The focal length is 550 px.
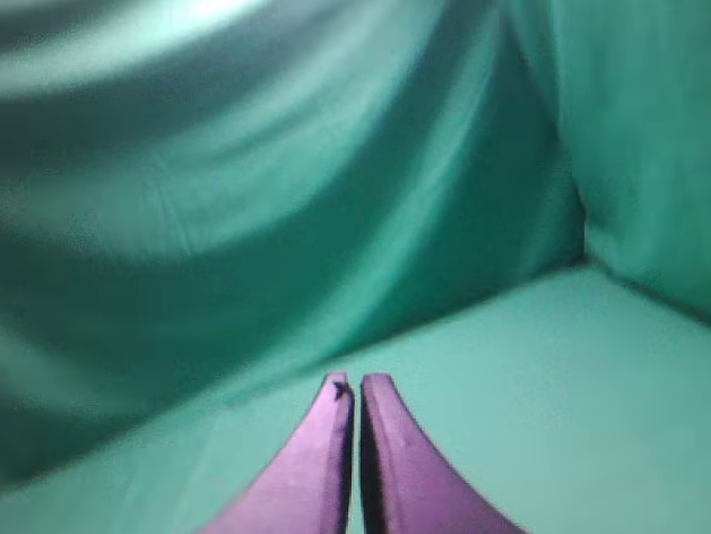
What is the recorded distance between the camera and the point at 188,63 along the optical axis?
0.583 meters

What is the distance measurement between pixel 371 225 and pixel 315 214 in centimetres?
6.8

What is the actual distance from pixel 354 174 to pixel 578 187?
0.250 metres

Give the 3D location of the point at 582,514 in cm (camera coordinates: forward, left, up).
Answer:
(35.8, -14.3, -15.6)

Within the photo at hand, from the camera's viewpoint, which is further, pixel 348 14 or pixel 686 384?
pixel 348 14

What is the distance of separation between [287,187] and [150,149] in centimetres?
15.8

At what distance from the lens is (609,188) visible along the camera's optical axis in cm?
54.1

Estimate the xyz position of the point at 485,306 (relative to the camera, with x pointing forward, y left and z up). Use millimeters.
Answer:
(678, -158, -47)

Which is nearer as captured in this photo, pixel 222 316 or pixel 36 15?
pixel 36 15

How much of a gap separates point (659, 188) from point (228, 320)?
0.505 metres

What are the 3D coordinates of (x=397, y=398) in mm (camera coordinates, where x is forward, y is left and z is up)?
(102, -8, -24)

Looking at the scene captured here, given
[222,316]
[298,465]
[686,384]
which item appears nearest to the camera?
[298,465]

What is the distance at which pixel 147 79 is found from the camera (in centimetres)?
59.0

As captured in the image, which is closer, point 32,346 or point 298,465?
point 298,465

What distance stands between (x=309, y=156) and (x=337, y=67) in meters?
0.103

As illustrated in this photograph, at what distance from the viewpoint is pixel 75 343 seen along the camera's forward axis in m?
0.725

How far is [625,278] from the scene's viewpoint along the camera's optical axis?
0.589 meters

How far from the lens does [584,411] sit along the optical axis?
44.2cm

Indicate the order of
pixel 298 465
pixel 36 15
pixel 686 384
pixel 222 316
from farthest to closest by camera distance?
pixel 222 316
pixel 36 15
pixel 686 384
pixel 298 465

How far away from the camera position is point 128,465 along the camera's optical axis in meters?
0.714

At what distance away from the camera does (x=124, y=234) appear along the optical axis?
66.6 centimetres

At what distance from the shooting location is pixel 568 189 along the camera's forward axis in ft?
2.093

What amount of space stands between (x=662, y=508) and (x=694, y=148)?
246 mm
